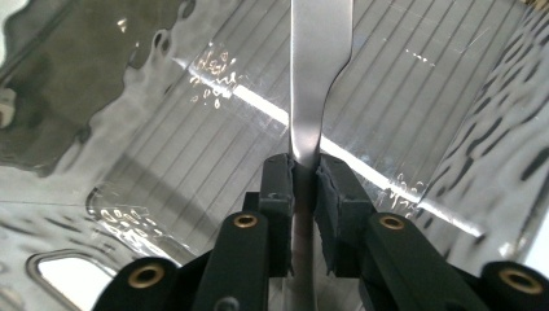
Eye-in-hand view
Q1. Find the depth of the knife at <320, 78>. (in cm) Digits only.
A1. 9.1

Q2. When you look at this photo, can you tell me which of the two, the spot at pixel <447, 283> or the spot at pixel <352, 119>, is positioned farther away from the camera that took it?
A2. spot at pixel <352, 119>

Q3. Now find how far the knife at <320, 78> is from the spot at pixel <352, 119>. (in cm) Digits only.
A3. 7.4

Q4. need distance the spot at pixel <413, 145> to the spot at pixel <395, 172>
(in cm) Digits only.
A4. 1.9

Q5. Could you tell me how far apart the spot at pixel <178, 105> and the spot at pixel <519, 69> really are? (in cm) Digits only.
A5. 17.6

Q6. How far away from the viewer does the spot at pixel <519, 69> sit? (in cm) Digits only.
A6. 13.4

Q7. Please report the distance between the lens and the spot at pixel <192, 232>. (in cm) Digits only.
A7. 15.0

Q8. quick q: the spot at pixel <413, 145> under 6.2 centimeters from the cam? (yes/no)
A8. no

